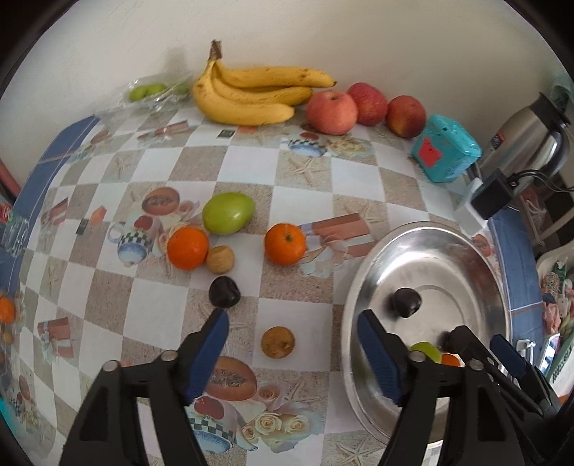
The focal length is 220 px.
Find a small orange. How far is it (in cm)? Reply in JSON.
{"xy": [188, 245], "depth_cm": 17.1}
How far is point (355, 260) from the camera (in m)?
0.212
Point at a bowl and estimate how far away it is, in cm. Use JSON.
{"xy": [429, 257], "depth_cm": 21.7}
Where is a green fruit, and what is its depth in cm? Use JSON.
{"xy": [228, 212], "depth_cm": 18.5}
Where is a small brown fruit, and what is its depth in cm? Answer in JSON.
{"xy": [220, 261], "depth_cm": 18.0}
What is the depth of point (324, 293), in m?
0.197
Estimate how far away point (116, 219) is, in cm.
20.6
